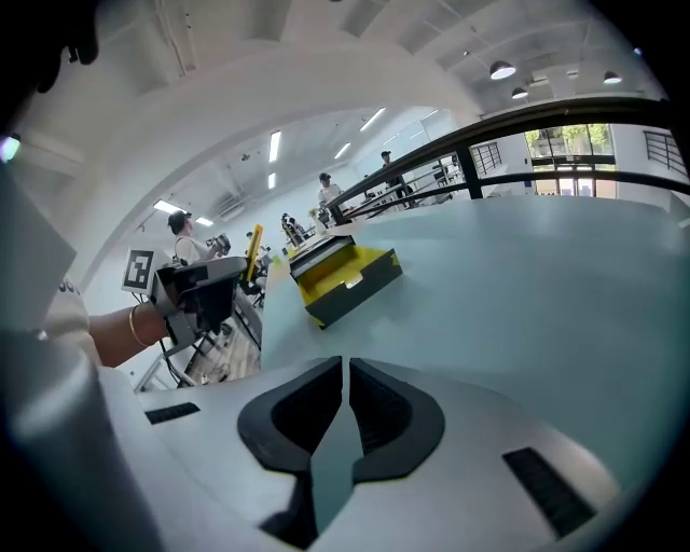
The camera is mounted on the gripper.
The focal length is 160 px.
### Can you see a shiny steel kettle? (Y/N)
N

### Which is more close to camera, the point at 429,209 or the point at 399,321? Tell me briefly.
The point at 399,321 is closer.

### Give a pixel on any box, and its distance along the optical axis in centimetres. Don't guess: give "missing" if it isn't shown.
346,274, 42.0 cm

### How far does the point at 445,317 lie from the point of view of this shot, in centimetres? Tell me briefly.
About 17.8 cm.

